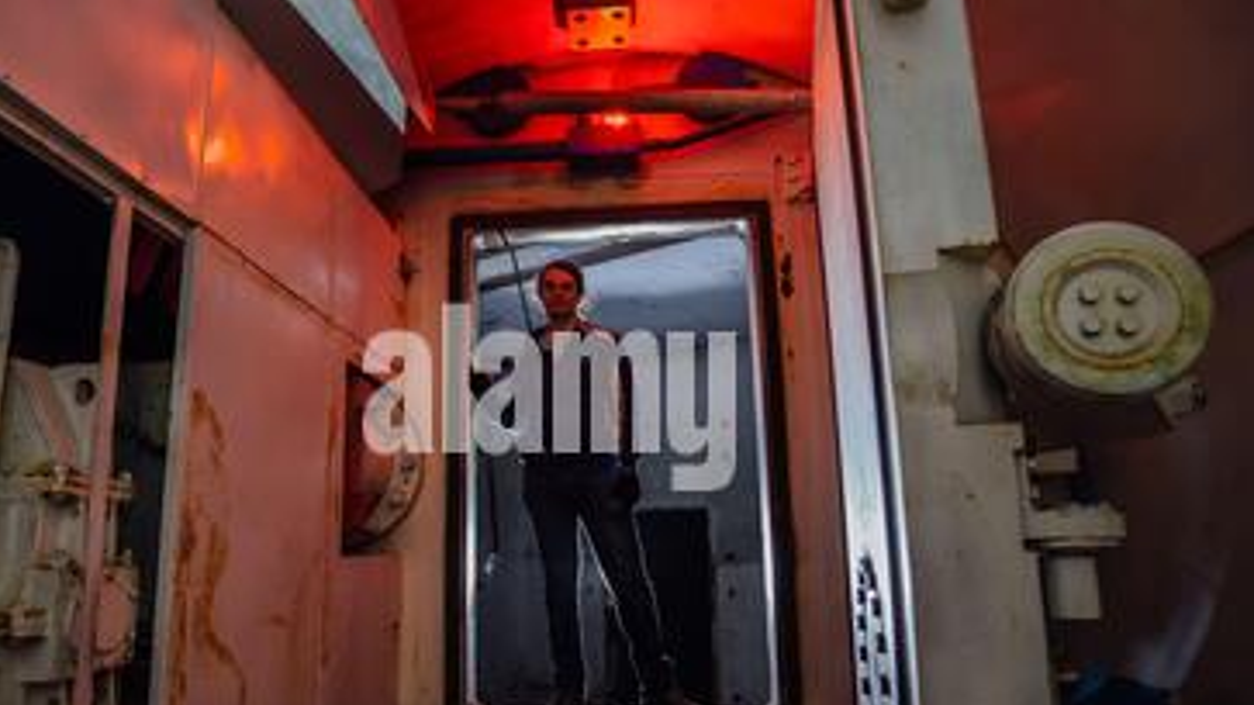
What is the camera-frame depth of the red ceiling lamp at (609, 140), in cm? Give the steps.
Edge pixels: (566, 143), (644, 143)
Actual span across the line of sight ~ 30.3 cm
Apparent span = 644 - 566 = 78 px
Focal length ~ 750 px
Depth = focal length * actual span / apparent span = 750 * 30.3 / 78 = 291.3 cm
